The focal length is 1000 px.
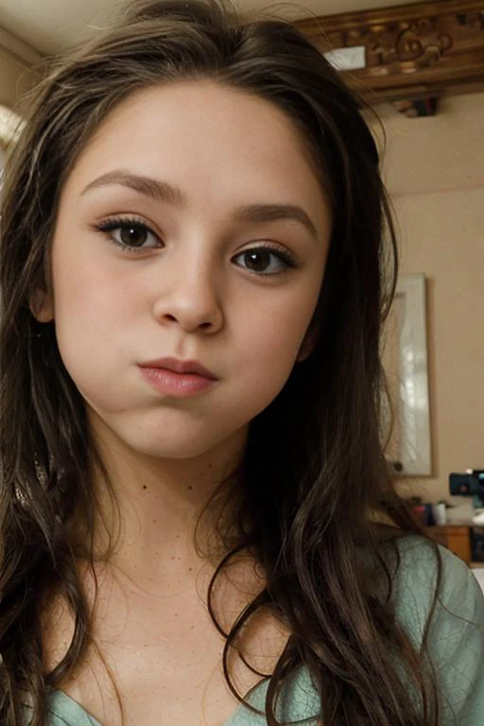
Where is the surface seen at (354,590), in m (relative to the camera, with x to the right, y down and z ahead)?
(0.09, 0.18, 0.80)

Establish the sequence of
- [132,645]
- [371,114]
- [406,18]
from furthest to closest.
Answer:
[406,18] > [371,114] > [132,645]

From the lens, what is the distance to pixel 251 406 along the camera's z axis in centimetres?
72

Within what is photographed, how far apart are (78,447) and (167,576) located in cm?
13

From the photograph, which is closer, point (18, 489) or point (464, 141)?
point (18, 489)

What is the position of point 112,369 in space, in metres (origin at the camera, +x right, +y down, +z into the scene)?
(-0.09, 0.00, 0.69)

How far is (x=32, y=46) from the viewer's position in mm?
3768

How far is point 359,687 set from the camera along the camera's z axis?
0.75m

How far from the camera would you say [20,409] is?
86 centimetres

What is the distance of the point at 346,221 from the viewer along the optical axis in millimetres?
833

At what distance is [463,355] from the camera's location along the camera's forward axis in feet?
12.8

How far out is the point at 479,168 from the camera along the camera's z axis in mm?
3908

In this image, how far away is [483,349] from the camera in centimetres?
388

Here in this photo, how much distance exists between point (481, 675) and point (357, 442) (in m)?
0.22

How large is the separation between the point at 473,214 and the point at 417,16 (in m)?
0.81

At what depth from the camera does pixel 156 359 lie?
0.67 metres

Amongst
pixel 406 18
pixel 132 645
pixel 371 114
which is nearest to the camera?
pixel 132 645

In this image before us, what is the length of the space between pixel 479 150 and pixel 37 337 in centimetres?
337

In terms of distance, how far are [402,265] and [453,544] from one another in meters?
1.11

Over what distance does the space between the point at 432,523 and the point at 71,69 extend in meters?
3.10

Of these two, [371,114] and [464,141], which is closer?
[371,114]

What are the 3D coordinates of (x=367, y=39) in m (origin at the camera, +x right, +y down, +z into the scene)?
(0.45, -1.15, 3.55)

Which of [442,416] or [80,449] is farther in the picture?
[442,416]
